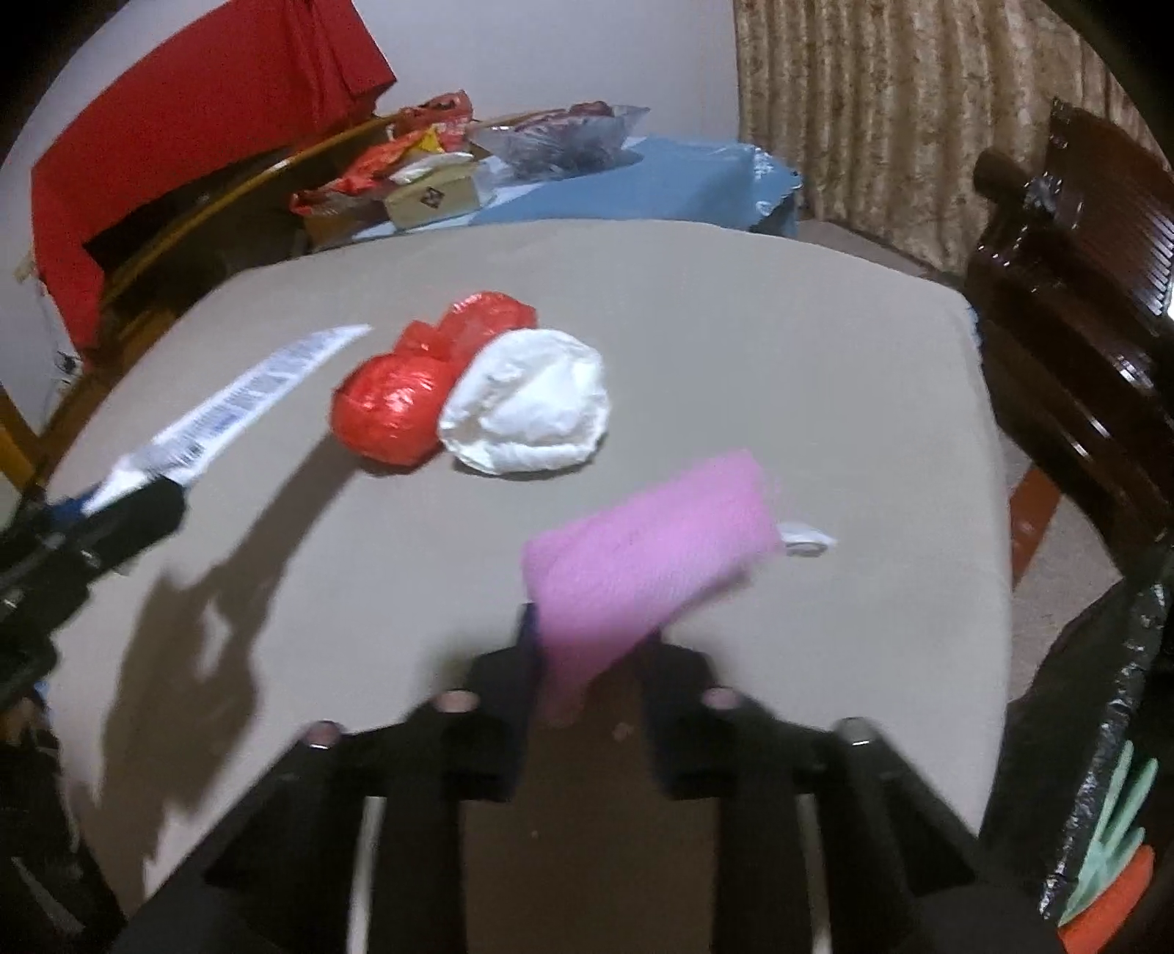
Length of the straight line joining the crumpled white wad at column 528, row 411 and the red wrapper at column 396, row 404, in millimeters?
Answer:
57 mm
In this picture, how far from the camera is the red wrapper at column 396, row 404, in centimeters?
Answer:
16.5 cm
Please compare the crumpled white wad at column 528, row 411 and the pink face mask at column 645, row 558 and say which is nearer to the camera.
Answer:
the pink face mask
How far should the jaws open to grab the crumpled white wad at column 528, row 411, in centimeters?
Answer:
6.1 cm
